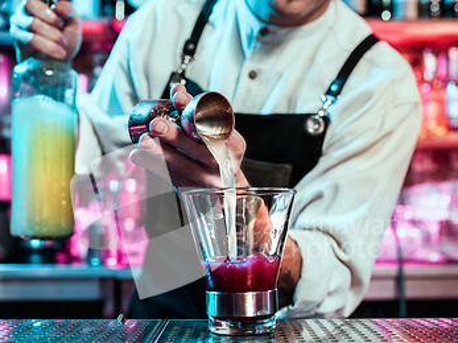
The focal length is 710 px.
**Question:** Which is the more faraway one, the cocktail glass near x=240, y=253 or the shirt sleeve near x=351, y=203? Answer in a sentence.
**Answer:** The shirt sleeve is more distant.

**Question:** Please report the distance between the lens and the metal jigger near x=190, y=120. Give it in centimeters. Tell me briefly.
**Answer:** 60.0 cm from the camera.

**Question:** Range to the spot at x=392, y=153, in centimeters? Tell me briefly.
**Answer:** Estimated at 87.4 cm.

